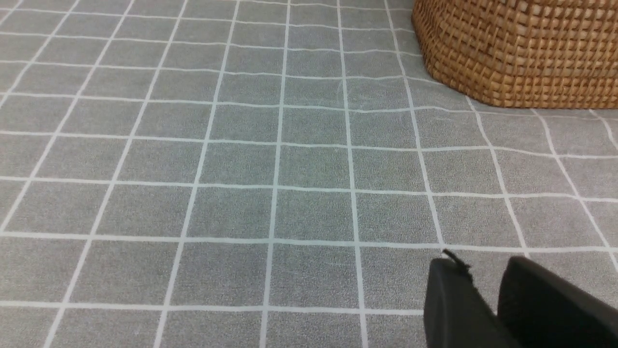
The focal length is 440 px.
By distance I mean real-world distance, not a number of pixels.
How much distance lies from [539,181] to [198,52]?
27.5 centimetres

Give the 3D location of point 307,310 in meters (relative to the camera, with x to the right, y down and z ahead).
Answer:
(-0.002, 0.064, 0.214)

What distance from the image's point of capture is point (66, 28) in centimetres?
37.4

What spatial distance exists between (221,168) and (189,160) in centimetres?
2.1

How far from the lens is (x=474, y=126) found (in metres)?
0.318

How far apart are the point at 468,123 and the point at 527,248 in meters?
0.108

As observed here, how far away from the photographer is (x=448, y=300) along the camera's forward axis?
0.090m

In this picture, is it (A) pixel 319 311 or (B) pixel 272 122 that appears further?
(B) pixel 272 122

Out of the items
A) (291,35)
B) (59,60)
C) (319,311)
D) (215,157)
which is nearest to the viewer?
(319,311)

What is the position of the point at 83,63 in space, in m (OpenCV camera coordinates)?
(-0.178, -0.090, 0.341)

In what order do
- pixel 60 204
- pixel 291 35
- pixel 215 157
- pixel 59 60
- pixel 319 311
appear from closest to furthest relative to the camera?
1. pixel 319 311
2. pixel 60 204
3. pixel 215 157
4. pixel 59 60
5. pixel 291 35

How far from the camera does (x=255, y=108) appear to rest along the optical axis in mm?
317

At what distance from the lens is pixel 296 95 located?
33.0 centimetres

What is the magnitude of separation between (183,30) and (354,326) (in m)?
0.296

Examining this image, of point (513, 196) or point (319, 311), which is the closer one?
point (319, 311)

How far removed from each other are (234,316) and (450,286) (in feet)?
0.453

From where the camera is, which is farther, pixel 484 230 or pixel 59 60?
pixel 59 60

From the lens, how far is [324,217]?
0.829 ft

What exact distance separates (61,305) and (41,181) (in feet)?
0.289

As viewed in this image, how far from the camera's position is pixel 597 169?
0.969 feet

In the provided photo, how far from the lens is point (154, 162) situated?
27.4cm

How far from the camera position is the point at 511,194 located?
27.4 centimetres

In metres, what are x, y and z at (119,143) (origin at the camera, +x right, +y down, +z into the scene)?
(-0.125, -0.024, 0.284)
